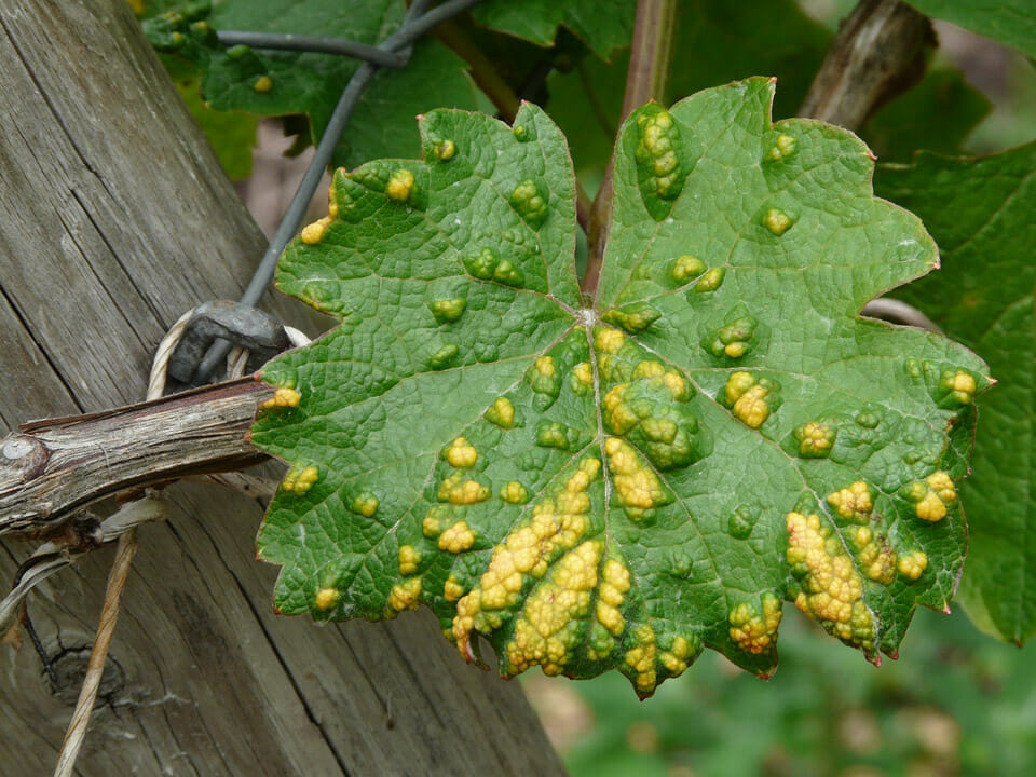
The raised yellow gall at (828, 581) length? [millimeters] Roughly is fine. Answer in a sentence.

The longest measurement of the raised yellow gall at (828, 581) is around 26 mm.

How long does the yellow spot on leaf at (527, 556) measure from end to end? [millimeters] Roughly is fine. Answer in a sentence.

The real-world length of the yellow spot on leaf at (527, 556) comes to approximately 40 mm.

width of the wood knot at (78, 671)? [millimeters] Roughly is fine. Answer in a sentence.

In reality, the wood knot at (78, 671) is 15 mm wide.

